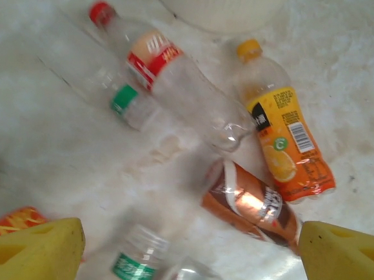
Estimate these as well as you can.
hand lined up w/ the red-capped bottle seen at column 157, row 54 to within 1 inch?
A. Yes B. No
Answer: B
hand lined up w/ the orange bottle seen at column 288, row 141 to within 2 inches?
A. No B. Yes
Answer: A
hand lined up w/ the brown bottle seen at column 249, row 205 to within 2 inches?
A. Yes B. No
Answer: B
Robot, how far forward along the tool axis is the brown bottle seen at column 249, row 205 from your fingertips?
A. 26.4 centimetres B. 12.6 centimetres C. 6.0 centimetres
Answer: B
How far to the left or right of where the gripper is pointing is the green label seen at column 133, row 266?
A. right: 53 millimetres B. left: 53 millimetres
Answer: B
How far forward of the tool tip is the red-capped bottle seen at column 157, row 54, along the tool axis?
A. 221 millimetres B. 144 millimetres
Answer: A
